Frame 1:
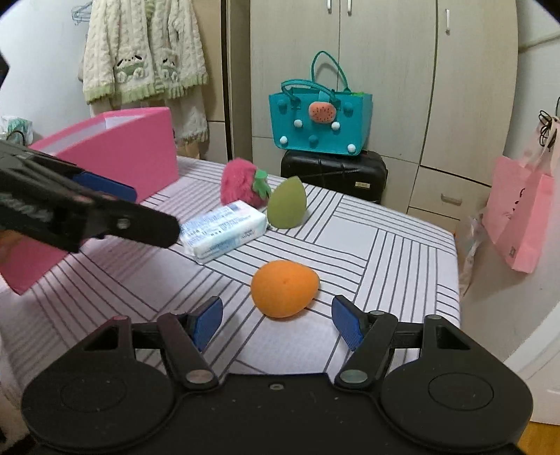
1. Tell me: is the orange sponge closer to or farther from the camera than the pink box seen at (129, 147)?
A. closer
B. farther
A
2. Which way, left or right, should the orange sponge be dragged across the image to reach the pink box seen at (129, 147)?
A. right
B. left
B
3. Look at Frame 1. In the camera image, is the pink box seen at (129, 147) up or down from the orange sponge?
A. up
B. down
A
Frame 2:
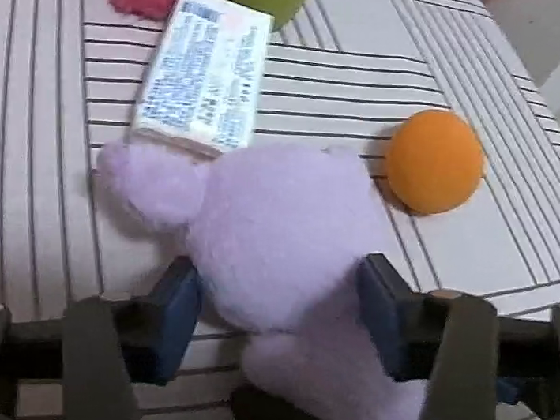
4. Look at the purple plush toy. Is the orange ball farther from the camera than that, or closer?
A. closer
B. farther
B
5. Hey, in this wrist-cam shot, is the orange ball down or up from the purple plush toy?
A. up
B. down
A
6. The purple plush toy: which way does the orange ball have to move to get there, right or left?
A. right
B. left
B
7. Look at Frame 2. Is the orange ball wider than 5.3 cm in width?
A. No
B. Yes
A
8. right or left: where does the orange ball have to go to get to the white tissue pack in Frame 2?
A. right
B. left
B
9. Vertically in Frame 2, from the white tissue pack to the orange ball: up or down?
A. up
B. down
B
